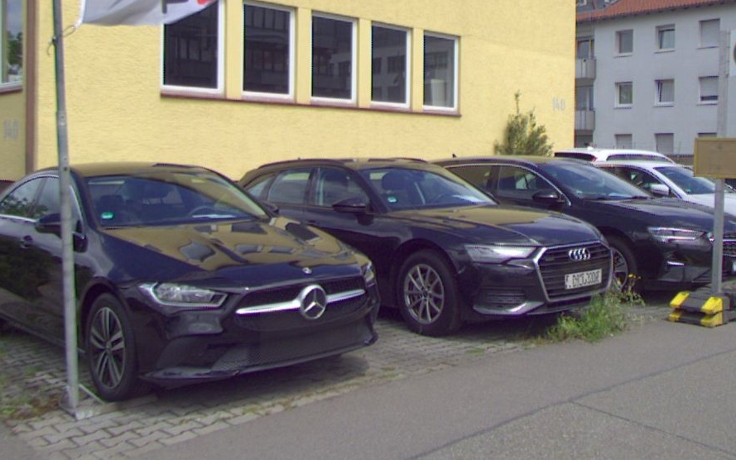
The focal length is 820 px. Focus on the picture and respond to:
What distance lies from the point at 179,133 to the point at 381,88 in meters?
7.74

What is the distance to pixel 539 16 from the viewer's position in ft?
65.1

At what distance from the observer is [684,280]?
319 inches

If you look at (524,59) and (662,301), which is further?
(524,59)

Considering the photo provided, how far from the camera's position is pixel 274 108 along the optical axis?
1442cm

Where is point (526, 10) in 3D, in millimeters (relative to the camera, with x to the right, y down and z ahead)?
(3797, -5063, 19402)

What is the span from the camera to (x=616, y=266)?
6999 mm

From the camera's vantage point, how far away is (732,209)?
28.4 feet

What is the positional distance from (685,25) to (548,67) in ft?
79.7

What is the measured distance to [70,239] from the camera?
4.80 metres

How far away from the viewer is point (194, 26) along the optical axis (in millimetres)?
18954

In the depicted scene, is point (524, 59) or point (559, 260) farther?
point (524, 59)

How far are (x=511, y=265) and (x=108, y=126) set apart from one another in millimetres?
8000

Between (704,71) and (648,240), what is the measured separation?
118 feet

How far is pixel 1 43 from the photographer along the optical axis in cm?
1278

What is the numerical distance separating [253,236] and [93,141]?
7.87 meters

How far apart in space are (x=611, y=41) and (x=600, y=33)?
2.69 ft

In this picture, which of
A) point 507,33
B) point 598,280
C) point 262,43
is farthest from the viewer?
point 262,43

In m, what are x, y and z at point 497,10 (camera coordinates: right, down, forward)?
(2.99, -4.86, 18.64)

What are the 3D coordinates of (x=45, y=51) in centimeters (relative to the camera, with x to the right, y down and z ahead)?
(-459, -244, 1154)

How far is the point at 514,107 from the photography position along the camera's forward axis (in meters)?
19.3

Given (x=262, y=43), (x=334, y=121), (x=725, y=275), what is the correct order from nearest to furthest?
(x=725, y=275) < (x=334, y=121) < (x=262, y=43)

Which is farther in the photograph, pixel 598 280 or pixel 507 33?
pixel 507 33
